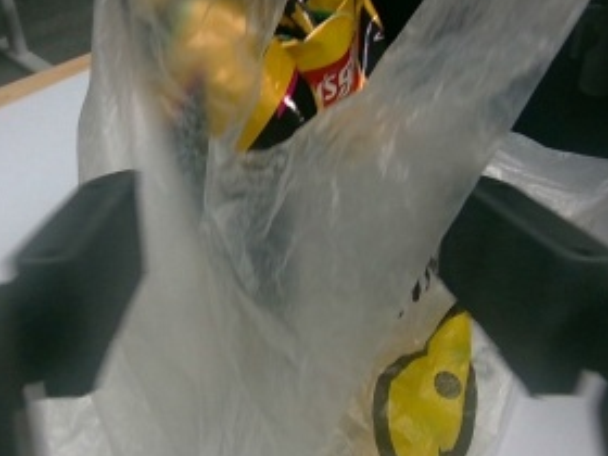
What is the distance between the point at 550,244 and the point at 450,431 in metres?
0.17

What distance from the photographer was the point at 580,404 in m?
0.27

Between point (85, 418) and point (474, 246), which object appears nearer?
point (474, 246)

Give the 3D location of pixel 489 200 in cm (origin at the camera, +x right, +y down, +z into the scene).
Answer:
(3.5, -0.5, 9.3)

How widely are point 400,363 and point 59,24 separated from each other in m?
2.13

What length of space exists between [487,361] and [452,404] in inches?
2.63

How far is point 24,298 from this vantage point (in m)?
0.07

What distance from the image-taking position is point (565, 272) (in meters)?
0.08

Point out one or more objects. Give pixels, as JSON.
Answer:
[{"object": "clear bag", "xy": [311, 239]}]

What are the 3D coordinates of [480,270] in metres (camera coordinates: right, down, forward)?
(0.034, 0.008, 0.096)

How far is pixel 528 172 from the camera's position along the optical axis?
40.0cm

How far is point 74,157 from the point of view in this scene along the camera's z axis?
35.0 cm

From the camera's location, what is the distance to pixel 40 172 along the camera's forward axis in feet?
1.09

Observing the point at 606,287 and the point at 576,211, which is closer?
the point at 606,287

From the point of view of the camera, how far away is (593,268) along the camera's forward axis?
75 millimetres

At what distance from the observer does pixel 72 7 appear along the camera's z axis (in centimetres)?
195.9

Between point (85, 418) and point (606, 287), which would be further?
point (85, 418)

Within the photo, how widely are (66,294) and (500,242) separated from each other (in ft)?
0.25
